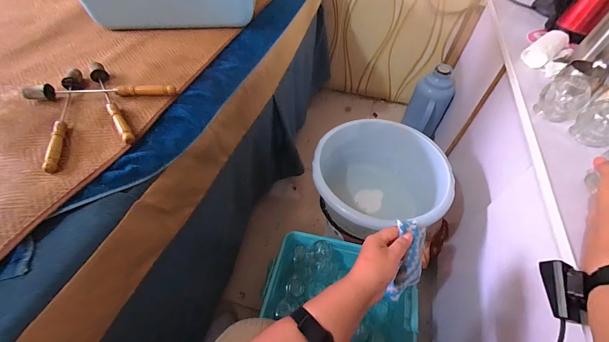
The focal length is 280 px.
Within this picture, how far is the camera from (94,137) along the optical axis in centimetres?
43.7

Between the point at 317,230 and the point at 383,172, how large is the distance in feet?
1.141

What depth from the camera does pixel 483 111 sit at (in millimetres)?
844

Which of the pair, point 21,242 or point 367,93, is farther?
point 367,93

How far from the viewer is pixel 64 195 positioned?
0.361 metres

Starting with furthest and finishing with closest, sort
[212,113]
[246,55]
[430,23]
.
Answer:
[430,23] → [246,55] → [212,113]

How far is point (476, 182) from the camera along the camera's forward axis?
769 mm

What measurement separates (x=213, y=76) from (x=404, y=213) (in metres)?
0.664

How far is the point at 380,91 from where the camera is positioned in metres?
1.457

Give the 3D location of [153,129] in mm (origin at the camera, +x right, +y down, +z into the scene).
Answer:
(-253, -70, 465)

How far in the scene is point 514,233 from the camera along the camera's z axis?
0.549 meters

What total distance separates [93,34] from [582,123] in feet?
3.428

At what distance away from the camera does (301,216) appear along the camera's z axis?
1.063 metres

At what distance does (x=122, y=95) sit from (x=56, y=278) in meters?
0.310

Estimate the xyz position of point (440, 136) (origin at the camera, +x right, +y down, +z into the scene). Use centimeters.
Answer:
(57.1, -14.5, 115.9)

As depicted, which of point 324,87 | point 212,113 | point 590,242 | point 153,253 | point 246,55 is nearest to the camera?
point 590,242

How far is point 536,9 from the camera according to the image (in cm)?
87.3

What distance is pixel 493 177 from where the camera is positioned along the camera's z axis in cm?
69.4

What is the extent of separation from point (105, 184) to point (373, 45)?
4.116 ft

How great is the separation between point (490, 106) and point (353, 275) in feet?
2.318

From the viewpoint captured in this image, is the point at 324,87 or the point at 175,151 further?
the point at 324,87

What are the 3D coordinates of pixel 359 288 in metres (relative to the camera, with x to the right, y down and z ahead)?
(0.076, 0.162, 0.382)

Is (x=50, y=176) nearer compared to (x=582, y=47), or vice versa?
(x=50, y=176)
